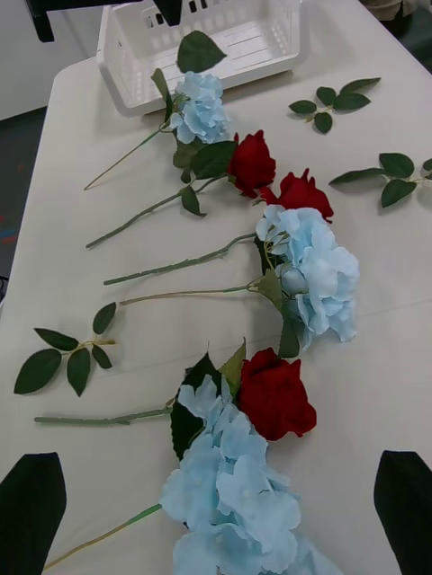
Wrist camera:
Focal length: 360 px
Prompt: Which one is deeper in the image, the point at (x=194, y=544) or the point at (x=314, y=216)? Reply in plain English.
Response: The point at (x=314, y=216) is deeper.

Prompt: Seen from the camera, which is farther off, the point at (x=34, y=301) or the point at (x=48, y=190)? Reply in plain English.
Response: It's the point at (x=48, y=190).

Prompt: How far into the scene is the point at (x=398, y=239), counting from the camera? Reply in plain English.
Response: It's roughly 42.4 cm from the lens.

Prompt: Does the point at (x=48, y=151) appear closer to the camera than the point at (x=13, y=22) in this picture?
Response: yes

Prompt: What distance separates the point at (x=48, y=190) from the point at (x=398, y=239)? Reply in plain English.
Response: The distance is about 59.3 cm.

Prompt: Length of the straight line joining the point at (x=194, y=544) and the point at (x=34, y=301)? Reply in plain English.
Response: roughly 41.4 cm

